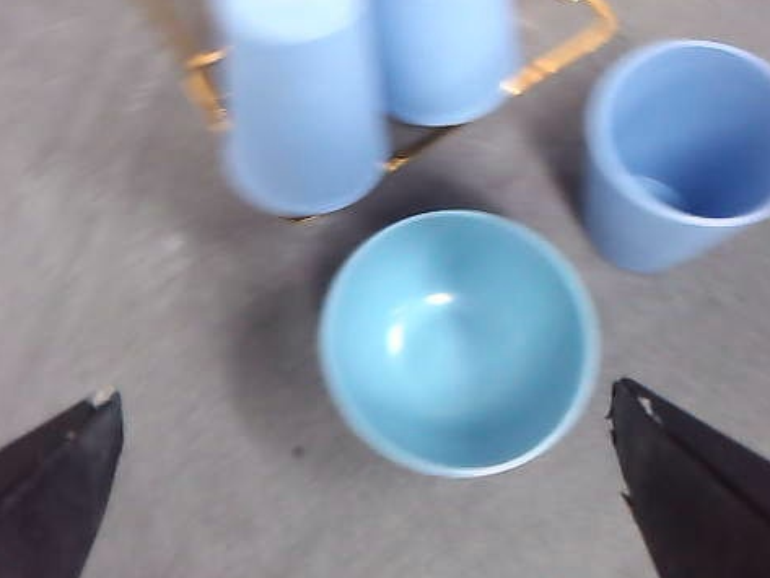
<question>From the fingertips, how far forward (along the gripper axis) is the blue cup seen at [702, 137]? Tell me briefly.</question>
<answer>9.5 inches forward.</answer>
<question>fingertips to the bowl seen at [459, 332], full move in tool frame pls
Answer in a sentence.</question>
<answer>The gripper should go 1.8 inches to the right, 4.3 inches down and 9.0 inches forward.</answer>
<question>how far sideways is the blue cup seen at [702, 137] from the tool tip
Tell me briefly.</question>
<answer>Close to 6.2 inches to the right.</answer>
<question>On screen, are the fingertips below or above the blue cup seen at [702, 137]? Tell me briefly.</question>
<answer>In the image, the fingertips are below the blue cup seen at [702, 137].</answer>
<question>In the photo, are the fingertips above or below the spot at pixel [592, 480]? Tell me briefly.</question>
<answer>In the photo, the fingertips are above the spot at pixel [592, 480].</answer>
